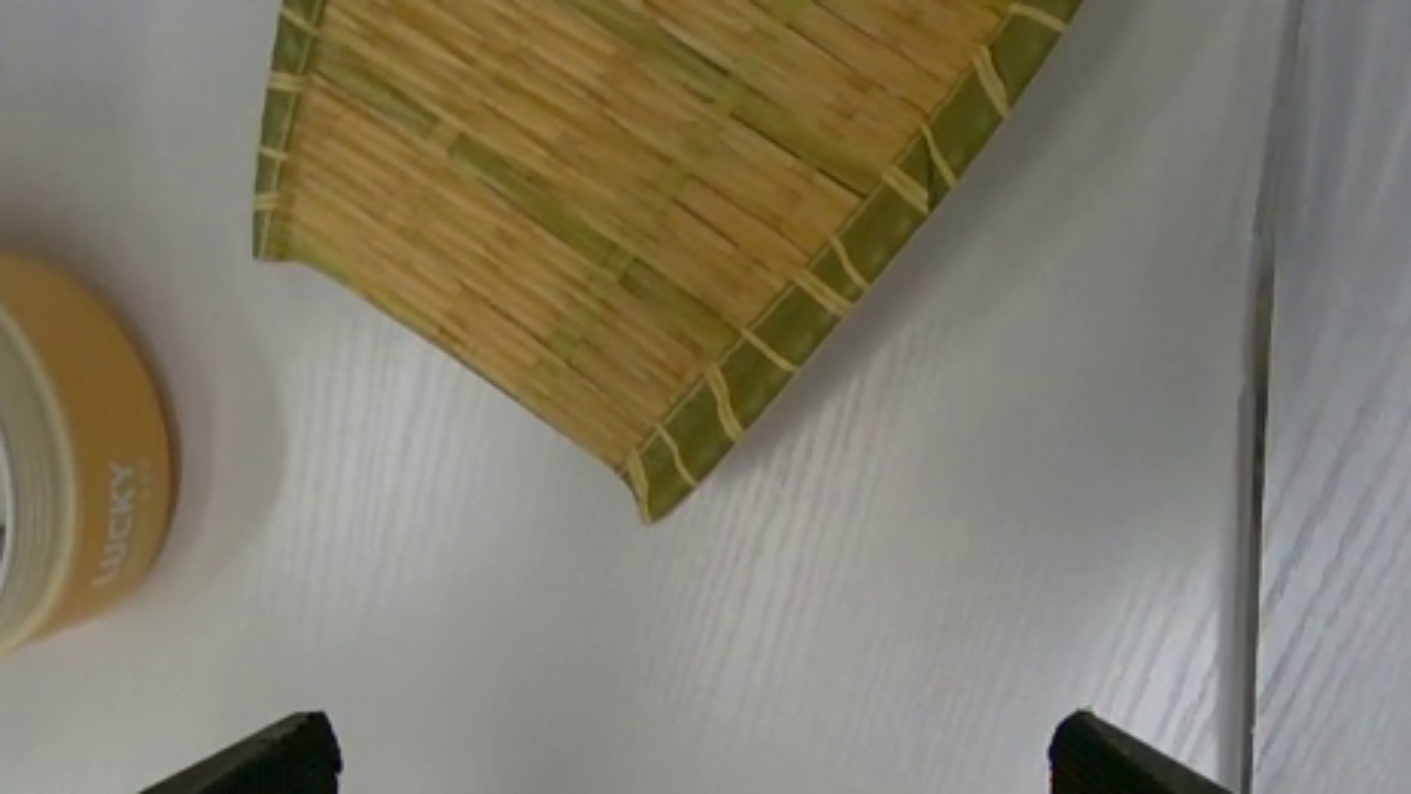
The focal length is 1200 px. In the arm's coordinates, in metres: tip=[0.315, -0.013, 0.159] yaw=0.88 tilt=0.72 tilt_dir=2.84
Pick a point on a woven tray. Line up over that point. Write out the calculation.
Woven tray: at (624, 101)
Spot straight below the gripper: (889, 537)
Error right in the image ~ -0.061 m
Error up in the image ~ 0.099 m
Image right, in the arm's axes = (cos(yaw), sin(yaw)) = (cos(0.88), sin(0.88)) = (0.637, 0.771)
Image up, in the arm's axes = (-sin(yaw), cos(yaw)) = (-0.771, 0.637)
Move = error right * image right + error up * image up = -0.061 * (0.637, 0.771) + 0.099 * (-0.771, 0.637) = (-0.115, 0.016) m
New position = tip + move = (0.315, -0.013) + (-0.115, 0.016) = (0.200, 0.003) m
Distance to move = sqrt((-0.115)**2 + 0.016**2) = 0.116 m
Lined up to begin with (within 0.02 m)? 0.116 >= 0.02, so no
